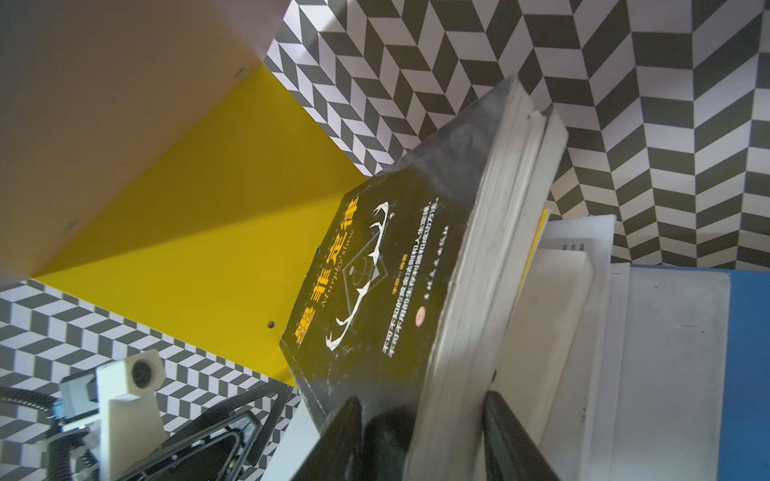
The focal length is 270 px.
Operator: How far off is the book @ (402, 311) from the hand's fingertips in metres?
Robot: 0.03 m
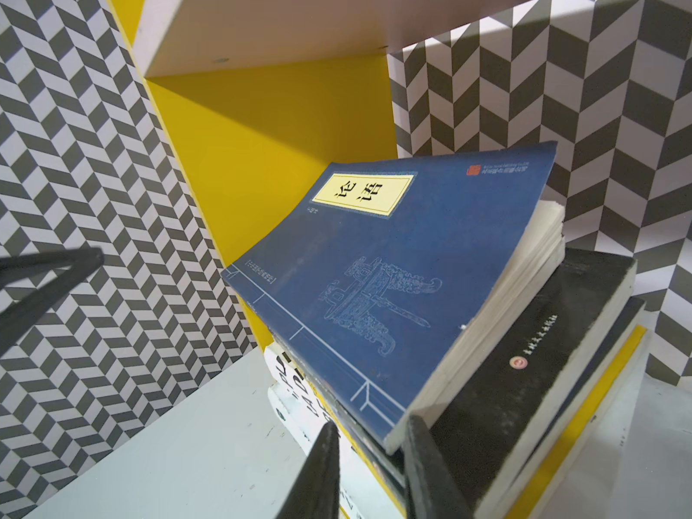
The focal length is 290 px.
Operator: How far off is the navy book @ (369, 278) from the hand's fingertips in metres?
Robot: 0.06 m
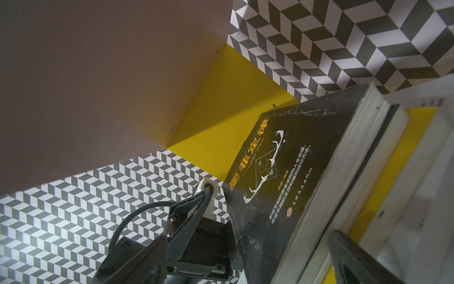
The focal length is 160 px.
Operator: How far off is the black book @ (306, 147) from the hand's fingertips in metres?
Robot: 0.07 m
